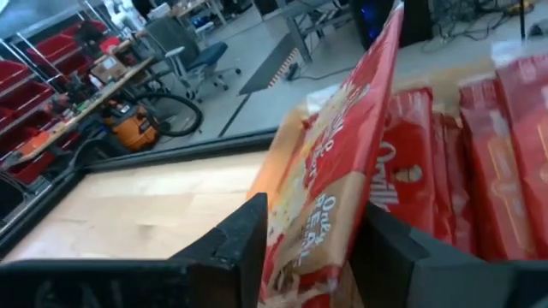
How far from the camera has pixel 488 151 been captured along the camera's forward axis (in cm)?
12.9

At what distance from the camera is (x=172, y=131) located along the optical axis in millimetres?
2833

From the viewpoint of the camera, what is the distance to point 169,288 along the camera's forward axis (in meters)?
0.036

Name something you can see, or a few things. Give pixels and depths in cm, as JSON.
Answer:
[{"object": "popcorn bag", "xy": [333, 192], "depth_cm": 8.5}]

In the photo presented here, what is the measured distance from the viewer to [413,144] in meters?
0.152

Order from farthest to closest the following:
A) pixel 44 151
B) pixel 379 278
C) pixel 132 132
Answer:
pixel 132 132 > pixel 44 151 > pixel 379 278

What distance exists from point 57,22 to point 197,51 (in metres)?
2.032

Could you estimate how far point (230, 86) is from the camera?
10.023 feet

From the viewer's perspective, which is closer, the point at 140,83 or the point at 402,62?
the point at 402,62

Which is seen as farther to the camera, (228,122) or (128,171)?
(228,122)

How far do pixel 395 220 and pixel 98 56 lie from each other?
4204 millimetres

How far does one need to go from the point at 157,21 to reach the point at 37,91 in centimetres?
153.8

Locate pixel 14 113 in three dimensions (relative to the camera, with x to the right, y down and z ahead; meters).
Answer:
(-2.638, -0.427, 2.794)

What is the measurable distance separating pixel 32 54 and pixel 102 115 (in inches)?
53.09

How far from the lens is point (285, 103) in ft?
7.073

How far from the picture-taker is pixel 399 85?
0.629 feet

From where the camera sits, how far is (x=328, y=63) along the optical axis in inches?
90.76

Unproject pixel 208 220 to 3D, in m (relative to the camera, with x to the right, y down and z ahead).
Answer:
(-0.069, 0.068, 0.290)
